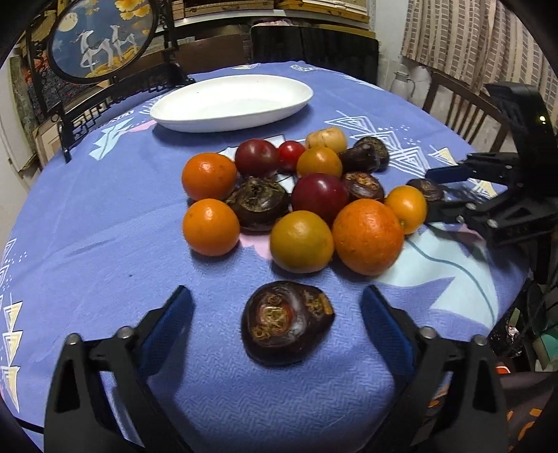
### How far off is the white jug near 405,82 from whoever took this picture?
Looks like 97.3 cm.

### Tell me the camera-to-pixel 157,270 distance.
13.2 cm or so.

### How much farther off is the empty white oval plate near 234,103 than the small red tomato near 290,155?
Estimated 13.1 cm.

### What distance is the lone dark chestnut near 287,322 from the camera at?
Around 8.8 cm.

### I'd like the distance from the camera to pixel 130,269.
13.2 cm, roughly.

